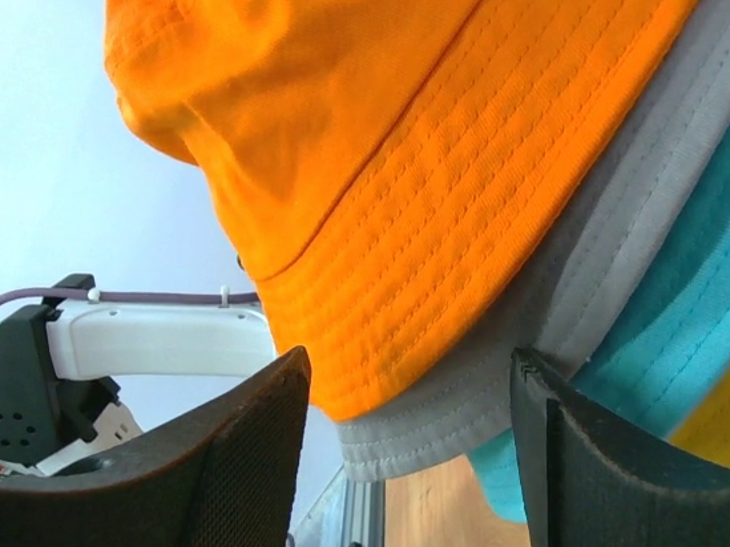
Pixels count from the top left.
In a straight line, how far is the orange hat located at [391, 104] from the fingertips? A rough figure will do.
7cm
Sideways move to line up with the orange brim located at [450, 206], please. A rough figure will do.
1cm right
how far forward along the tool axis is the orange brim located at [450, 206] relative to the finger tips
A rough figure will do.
3cm
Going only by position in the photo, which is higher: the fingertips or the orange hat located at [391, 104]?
the orange hat located at [391, 104]
